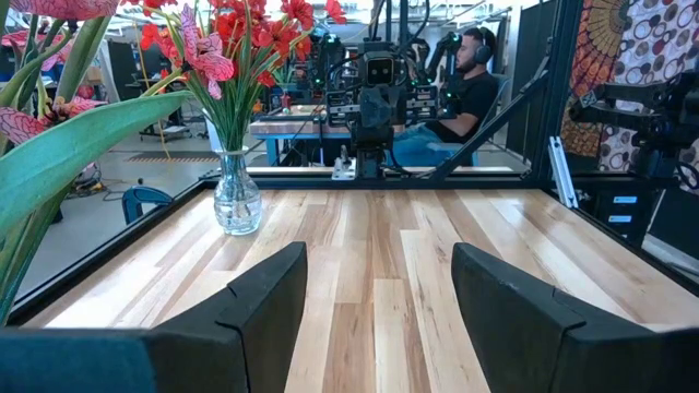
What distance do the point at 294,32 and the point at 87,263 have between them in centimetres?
39.9

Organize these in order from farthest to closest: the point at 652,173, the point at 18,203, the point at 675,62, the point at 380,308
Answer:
the point at 675,62, the point at 652,173, the point at 380,308, the point at 18,203

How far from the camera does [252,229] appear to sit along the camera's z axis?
0.57 m

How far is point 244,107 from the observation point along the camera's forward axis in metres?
0.47

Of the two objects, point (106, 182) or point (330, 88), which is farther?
point (106, 182)

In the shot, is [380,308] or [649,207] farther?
[649,207]

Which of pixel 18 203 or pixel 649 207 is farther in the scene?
pixel 649 207

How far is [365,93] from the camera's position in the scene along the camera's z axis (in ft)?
1.81

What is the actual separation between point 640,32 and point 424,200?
132.11 inches

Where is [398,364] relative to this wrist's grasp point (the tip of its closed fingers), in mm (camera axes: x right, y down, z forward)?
(31, 127, 203)

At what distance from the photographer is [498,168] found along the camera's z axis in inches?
33.00

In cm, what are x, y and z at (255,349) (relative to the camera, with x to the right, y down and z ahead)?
(-1.7, 2.7, 6.3)

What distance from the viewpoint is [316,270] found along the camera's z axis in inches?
18.12

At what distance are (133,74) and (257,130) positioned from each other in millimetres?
4087

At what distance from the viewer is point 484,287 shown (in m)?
0.09

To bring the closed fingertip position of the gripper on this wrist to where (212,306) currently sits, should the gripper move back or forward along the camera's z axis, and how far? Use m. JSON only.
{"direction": "back", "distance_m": 0.044}

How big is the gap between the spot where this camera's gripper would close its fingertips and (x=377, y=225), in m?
0.48

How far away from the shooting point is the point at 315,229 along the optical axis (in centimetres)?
57.7

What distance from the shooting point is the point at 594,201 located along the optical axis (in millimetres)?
753

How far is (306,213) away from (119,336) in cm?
61.2

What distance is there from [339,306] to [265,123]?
5.058 ft

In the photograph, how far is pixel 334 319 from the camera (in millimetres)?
369

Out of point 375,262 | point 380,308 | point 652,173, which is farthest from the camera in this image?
point 652,173

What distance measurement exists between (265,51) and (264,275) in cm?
42.8

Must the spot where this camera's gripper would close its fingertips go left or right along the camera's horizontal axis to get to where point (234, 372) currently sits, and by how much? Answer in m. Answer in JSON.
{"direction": "left", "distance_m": 0.028}

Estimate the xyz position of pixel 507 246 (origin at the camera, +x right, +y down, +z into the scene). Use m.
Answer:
(0.225, 0.067, 0.512)

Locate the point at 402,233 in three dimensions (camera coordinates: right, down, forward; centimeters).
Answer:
(7.9, 5.2, 55.8)
